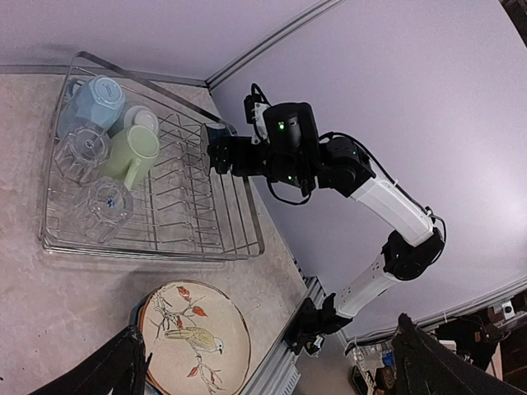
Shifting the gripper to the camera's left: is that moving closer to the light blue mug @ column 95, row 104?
Yes.
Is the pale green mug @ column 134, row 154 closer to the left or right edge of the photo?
Left.
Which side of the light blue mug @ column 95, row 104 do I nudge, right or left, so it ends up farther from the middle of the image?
Right.
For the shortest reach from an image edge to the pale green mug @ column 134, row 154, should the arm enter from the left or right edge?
Left.
